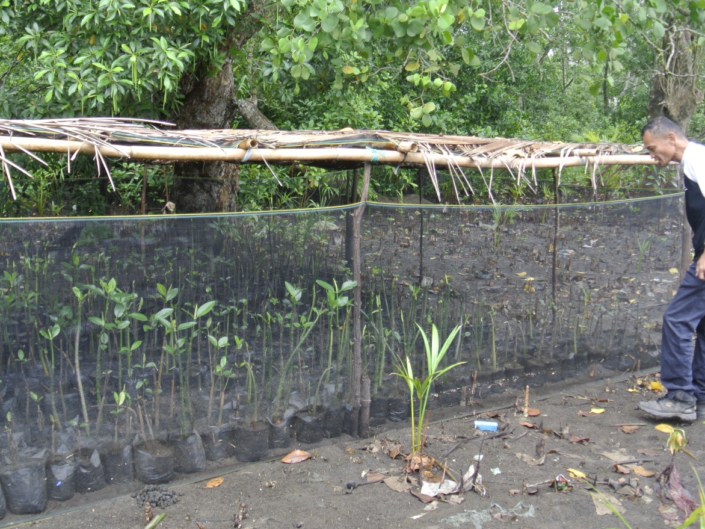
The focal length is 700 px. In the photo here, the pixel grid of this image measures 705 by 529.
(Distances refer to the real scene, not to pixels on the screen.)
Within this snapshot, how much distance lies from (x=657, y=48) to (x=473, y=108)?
488 centimetres

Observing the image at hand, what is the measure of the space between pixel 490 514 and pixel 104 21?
3.65 meters

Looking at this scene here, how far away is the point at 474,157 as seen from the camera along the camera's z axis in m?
4.11

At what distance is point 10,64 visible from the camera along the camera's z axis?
20.9 feet

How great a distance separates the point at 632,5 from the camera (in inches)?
218

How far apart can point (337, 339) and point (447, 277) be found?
85 centimetres

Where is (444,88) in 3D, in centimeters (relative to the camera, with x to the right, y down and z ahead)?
(59, -114, 458)

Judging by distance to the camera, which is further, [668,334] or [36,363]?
[668,334]

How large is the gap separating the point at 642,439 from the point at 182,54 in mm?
3494

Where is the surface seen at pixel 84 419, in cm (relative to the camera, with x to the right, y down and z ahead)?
(-118, 68, 304)

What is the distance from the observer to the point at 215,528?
2.91m

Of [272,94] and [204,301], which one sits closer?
[204,301]

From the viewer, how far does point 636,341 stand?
5.11 metres

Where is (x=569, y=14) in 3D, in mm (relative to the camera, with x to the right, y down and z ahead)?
(2606, -3020, 8597)

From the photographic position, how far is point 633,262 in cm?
500

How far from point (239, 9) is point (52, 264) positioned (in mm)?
2355

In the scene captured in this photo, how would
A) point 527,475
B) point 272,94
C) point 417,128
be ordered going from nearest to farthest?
point 527,475
point 272,94
point 417,128

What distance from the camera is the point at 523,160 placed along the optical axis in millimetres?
4273

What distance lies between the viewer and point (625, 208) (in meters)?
4.89

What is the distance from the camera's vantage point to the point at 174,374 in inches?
128

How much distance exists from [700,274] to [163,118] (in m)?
4.51

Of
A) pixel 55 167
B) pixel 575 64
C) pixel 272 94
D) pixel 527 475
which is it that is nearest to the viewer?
pixel 527 475

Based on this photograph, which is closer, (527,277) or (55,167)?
(527,277)
